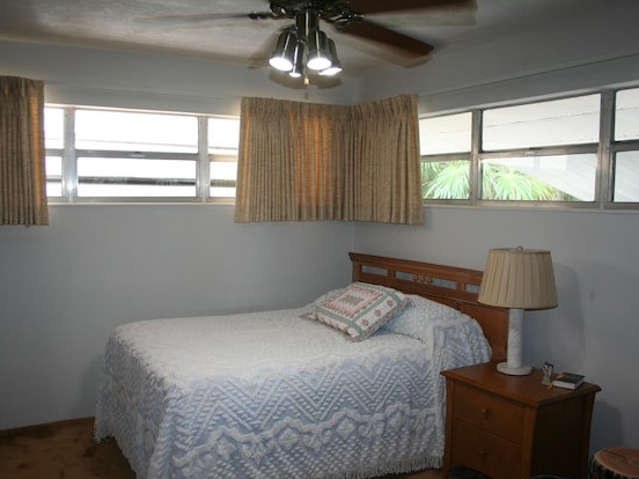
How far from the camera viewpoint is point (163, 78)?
3.96 m

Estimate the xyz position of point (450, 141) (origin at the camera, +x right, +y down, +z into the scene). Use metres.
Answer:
(0.92, -0.68, 3.98)

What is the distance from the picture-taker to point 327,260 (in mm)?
4705

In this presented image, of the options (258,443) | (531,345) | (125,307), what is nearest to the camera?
(258,443)

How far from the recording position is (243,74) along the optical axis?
4.24m

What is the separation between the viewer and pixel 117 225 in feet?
12.7

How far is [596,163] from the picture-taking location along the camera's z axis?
3.07 meters

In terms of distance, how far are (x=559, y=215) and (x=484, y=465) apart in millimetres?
1395

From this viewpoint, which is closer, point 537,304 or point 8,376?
point 537,304

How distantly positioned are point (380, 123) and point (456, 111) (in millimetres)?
656

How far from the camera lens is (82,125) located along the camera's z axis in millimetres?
3851

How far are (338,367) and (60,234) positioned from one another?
210 cm

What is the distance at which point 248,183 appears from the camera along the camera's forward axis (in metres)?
4.19

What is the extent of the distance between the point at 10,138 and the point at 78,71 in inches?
24.7

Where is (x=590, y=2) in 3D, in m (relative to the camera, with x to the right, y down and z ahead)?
(1.34, -1.17, 2.82)

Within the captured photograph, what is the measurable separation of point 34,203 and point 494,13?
9.53ft

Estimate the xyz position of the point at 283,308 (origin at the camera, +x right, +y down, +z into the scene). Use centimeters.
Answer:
(-29, 55, 452)

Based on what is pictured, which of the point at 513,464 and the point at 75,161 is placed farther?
the point at 75,161

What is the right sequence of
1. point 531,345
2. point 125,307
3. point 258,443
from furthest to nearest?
point 125,307 → point 531,345 → point 258,443

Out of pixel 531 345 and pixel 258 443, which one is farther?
pixel 531 345

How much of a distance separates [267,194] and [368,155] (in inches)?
33.3

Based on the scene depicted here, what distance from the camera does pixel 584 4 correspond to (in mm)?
2840

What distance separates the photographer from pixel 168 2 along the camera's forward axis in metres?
2.76
